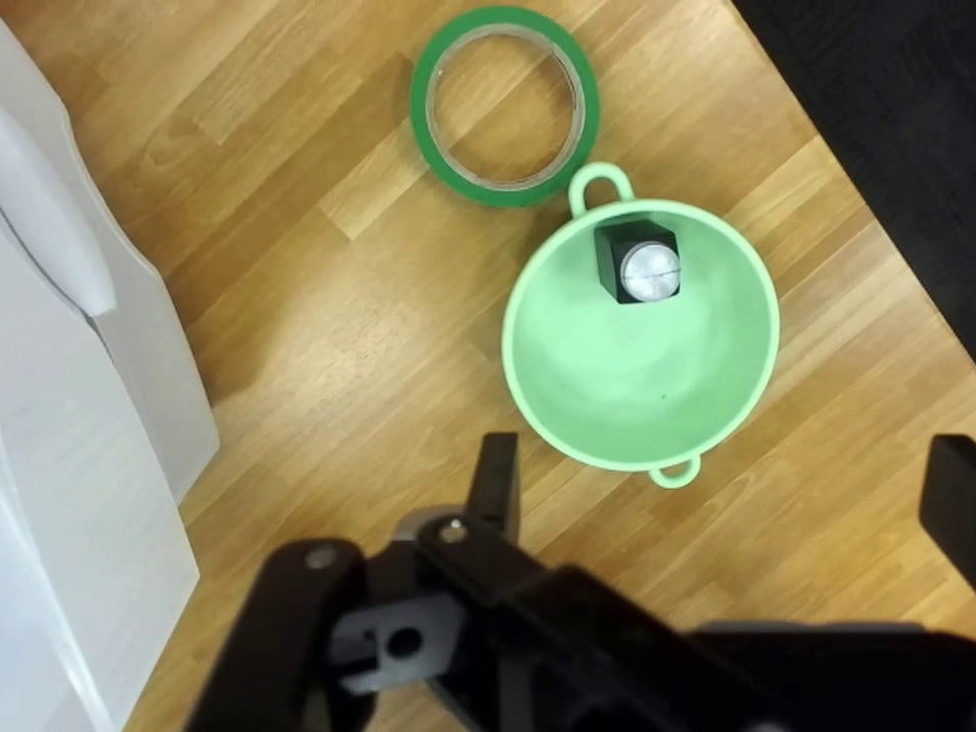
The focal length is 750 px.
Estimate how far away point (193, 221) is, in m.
0.406
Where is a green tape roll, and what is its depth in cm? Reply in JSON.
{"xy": [468, 181], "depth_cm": 39.7}
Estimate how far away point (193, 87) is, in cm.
38.6
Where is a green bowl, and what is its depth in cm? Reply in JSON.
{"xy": [634, 377], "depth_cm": 47.3}
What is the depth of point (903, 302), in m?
0.483
